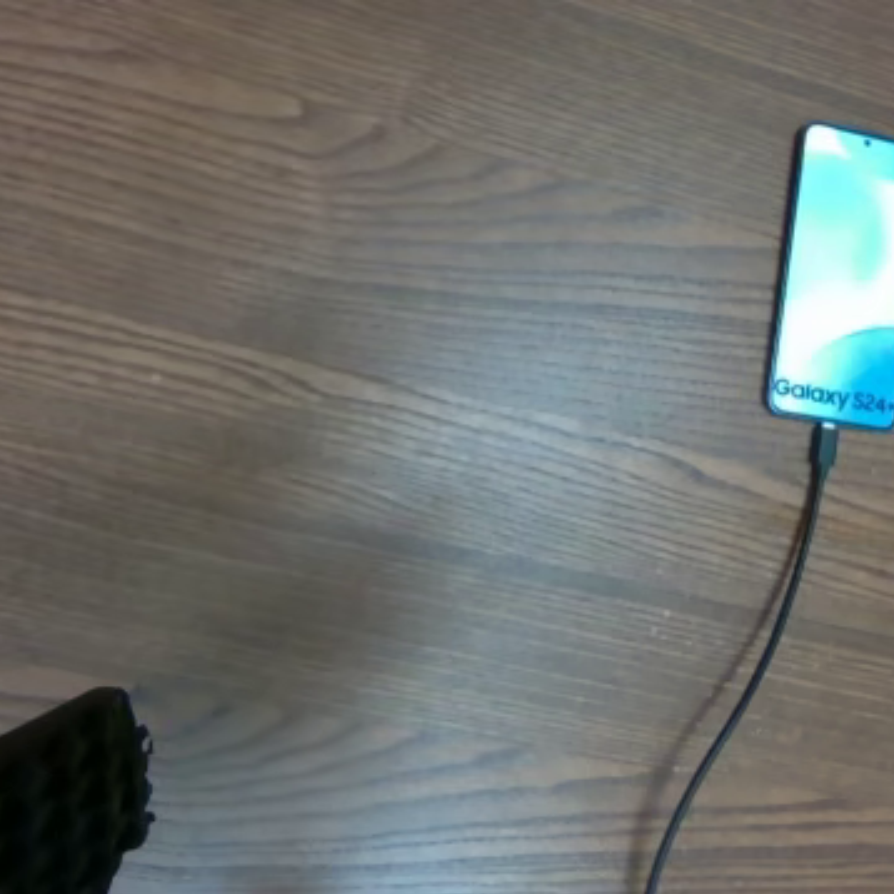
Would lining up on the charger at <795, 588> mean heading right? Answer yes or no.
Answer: Yes
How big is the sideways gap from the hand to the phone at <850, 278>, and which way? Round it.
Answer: 17 cm to the right
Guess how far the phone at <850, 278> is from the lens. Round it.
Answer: 43 cm
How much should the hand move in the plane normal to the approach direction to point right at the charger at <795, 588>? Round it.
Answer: 14 cm to the right; 18 cm down
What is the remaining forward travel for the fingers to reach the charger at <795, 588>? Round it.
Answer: 28 cm
